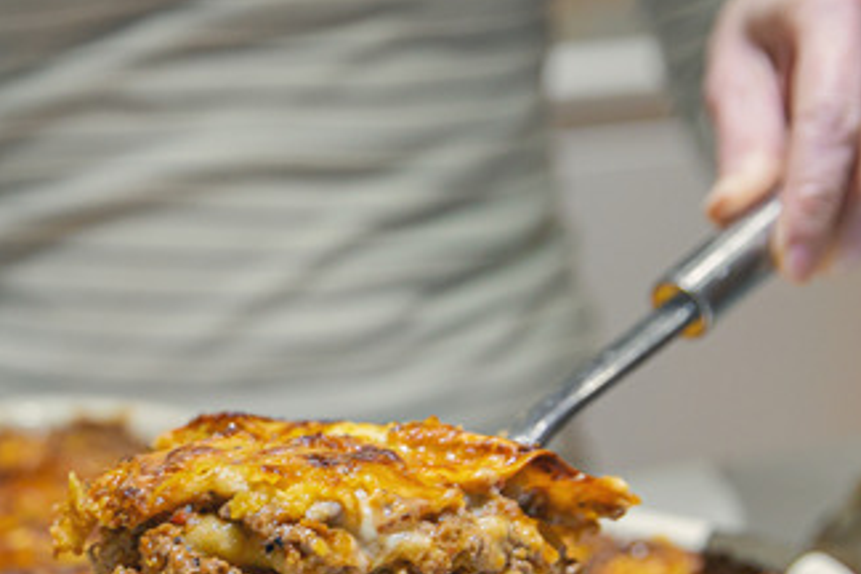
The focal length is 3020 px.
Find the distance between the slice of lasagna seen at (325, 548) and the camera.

68.8 centimetres

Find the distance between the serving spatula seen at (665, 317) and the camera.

80.9 centimetres

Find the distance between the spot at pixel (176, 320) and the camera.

104.9 centimetres

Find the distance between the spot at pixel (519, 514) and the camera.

71.9 centimetres

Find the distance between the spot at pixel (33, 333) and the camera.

106.7 centimetres

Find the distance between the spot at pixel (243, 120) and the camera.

103.8 centimetres

